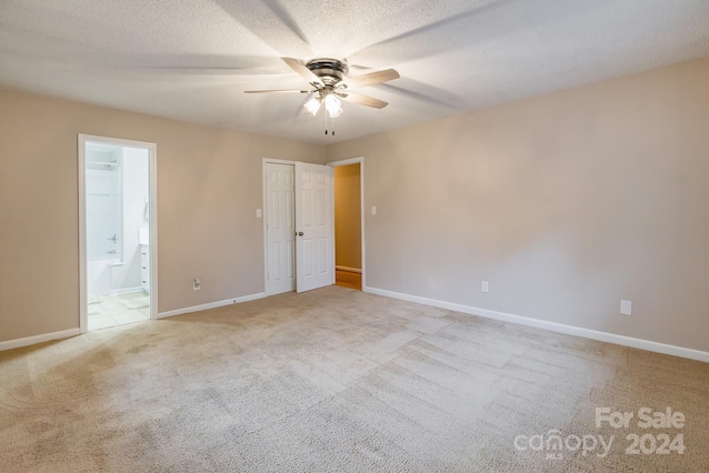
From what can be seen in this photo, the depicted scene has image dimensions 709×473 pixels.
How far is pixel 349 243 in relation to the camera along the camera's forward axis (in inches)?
281

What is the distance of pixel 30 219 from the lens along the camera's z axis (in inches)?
126

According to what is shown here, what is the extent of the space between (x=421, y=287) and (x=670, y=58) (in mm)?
3240

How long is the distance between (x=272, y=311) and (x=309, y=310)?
1.54 ft

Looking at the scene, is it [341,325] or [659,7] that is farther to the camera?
[341,325]

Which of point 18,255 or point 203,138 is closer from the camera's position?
point 18,255

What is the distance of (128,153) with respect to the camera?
5.49 meters

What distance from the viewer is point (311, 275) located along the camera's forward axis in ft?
17.8

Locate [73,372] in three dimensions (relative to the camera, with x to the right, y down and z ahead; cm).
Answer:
(-224, 109, 263)

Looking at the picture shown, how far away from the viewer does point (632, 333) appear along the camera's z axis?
2.98 meters

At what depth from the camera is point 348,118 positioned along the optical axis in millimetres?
4110

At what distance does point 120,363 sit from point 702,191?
4.97m

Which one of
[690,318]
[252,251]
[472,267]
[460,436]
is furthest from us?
[252,251]

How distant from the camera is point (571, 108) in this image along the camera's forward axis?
126 inches

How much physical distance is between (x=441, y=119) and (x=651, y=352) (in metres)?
3.17

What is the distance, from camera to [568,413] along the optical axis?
2047 mm

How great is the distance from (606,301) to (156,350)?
422 cm

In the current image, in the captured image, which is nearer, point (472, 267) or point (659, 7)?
point (659, 7)

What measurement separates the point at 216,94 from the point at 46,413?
283 cm

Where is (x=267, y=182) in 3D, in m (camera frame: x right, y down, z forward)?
(-1.32, -0.82, 4.98)

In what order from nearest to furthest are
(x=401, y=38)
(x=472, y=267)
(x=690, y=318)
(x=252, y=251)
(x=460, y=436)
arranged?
(x=460, y=436), (x=401, y=38), (x=690, y=318), (x=472, y=267), (x=252, y=251)

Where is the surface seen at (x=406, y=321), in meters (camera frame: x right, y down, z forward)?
(0.59, 0.97, 3.76)

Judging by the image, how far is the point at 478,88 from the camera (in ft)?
10.4
